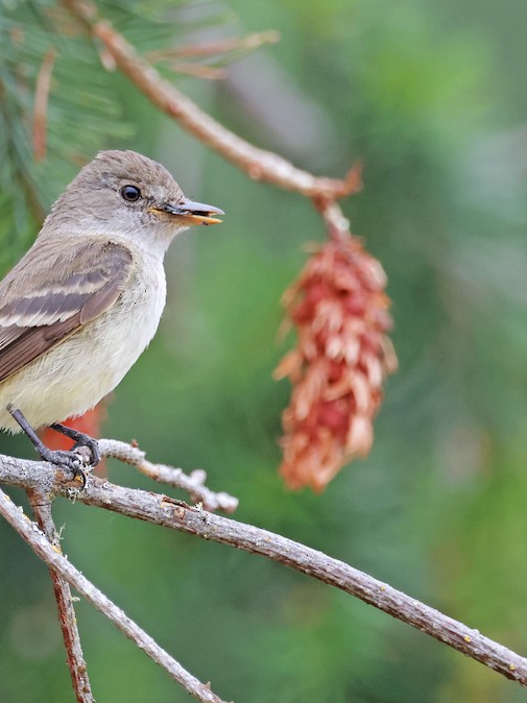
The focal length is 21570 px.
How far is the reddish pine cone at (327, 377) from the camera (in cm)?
489.9
